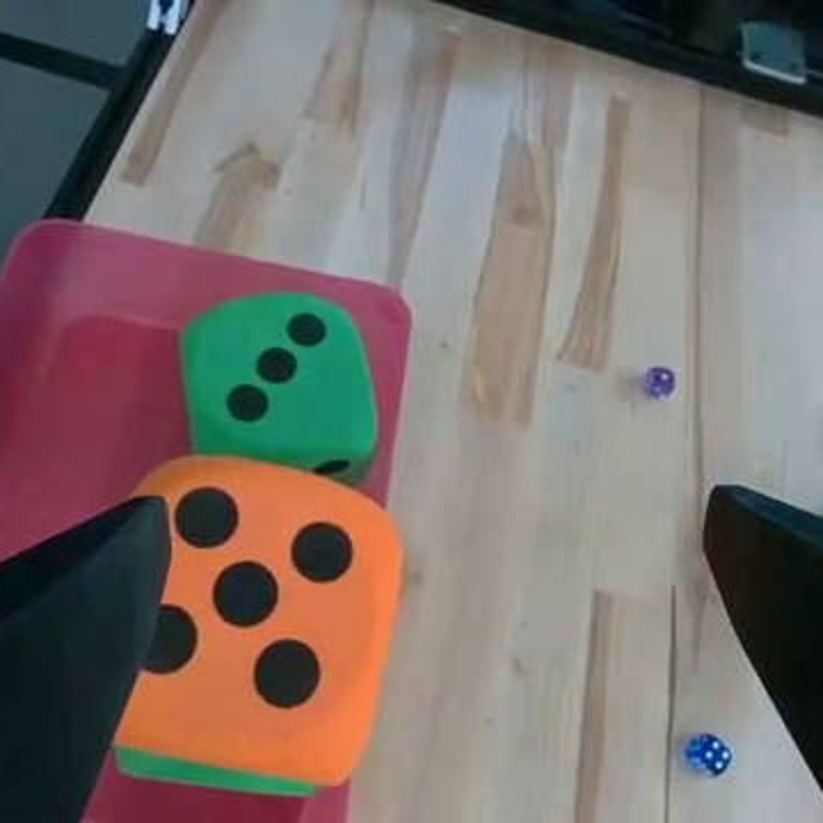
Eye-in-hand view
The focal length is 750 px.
Q1. Which direction in the picture, right or left, would the green die located at (x=280, y=380) travel if it were pushed directly away from the gripper?
[A] right [B] left
A1. B

Q2. Which of the orange die located at (x=254, y=698) or the green die located at (x=280, y=380) would a ball rolled straight from the camera at constant speed take longer to hit, if aimed at each in turn?
[A] the green die [B] the orange die
A2. A

Q3. The orange die located at (x=254, y=698) sits toward which compass direction, west or east, if this photo was taken with the camera level and looking south?
[A] east [B] west
A3. A

Q4. If you guide a person sharing the camera's view toward the orange die located at (x=254, y=698) by clock directions, with 12 straight ahead, is it closer to 3 o'clock or 9 o'clock?
[A] 9 o'clock [B] 3 o'clock
A4. A

